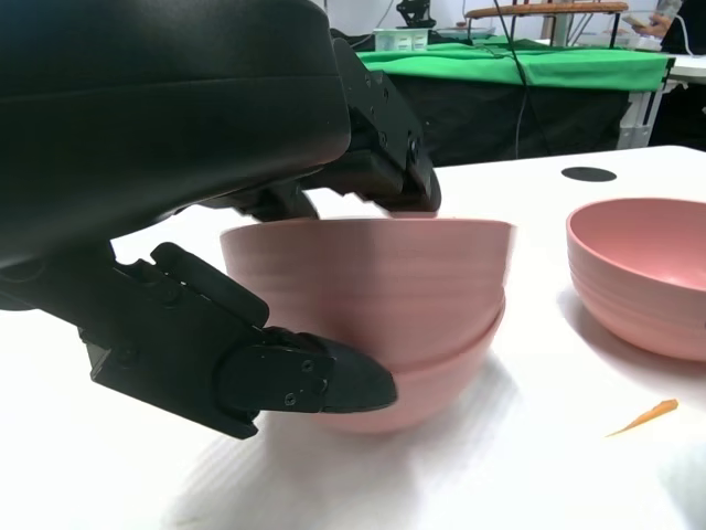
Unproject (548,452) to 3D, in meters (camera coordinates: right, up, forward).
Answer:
(0.079, -0.078, 0.181)

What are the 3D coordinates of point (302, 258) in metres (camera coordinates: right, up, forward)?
(-0.016, 0.002, 0.126)

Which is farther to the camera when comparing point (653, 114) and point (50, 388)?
point (653, 114)

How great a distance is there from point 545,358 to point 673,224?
0.127 meters

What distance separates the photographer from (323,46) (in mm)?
79

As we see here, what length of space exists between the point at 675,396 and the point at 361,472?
0.499 ft

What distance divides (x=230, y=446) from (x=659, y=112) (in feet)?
3.999

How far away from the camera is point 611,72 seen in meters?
0.886

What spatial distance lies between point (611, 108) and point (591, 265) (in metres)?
0.891

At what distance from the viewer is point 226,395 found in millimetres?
95

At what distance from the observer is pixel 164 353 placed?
0.286 feet

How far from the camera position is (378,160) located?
0.122m

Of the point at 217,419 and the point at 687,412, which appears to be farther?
the point at 687,412

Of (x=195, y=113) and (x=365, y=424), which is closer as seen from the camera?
(x=195, y=113)

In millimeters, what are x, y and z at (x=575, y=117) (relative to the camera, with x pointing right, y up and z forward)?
(455, 310, 913)

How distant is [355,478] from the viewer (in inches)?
6.86

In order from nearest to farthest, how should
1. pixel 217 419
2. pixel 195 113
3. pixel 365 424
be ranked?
pixel 195 113, pixel 217 419, pixel 365 424

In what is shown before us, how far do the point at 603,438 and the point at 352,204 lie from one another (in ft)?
1.045

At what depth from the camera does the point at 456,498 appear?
165 mm

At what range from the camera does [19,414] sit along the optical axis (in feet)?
0.692

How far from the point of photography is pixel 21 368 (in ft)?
0.795

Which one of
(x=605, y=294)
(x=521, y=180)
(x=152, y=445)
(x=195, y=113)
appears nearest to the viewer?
(x=195, y=113)

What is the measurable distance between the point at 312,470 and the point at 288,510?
0.018m
